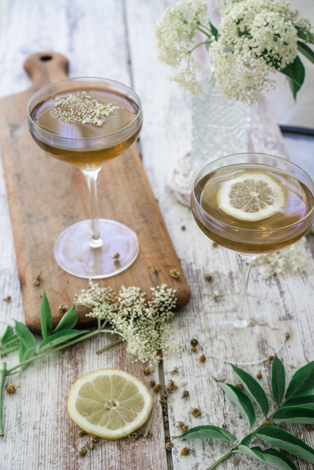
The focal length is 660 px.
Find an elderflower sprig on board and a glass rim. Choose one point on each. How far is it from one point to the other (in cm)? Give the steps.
Elderflower sprig on board: at (135, 317), depth ≈ 50.8 cm
Glass rim: at (84, 138), depth ≈ 46.8 cm
Gap in the image plane ≈ 13.7 cm
Depth gap = 50.8 − 46.8 = 4.0 cm
Total distance = √(gap in the image plane² + depth gap²) = √(13.7² + 4.0²) = 14.3 cm
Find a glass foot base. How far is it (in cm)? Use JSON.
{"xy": [239, 334], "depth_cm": 51.3}
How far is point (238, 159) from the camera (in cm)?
48.5
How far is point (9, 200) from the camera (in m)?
0.601
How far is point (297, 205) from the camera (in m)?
0.456
